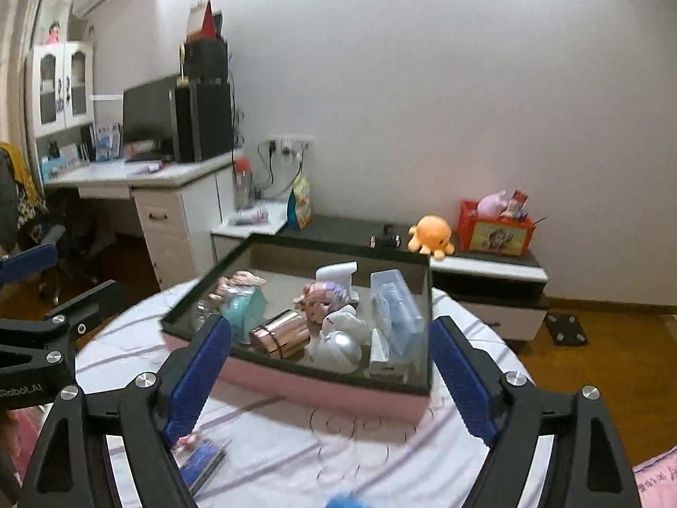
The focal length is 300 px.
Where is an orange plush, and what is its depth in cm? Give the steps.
Location: (431, 234)
Opposite edges: (431, 215), (431, 253)
Size in pixels = 253 - 215 = 38 px
Real size ≈ 15.0 cm
Depth = focal length * real size / size in pixels = 300 * 15.0 / 38 = 118.4 cm
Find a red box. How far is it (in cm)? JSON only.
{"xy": [501, 236], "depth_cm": 110.1}
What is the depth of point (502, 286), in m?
1.05
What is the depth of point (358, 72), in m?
1.16
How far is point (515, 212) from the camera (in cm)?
114.4
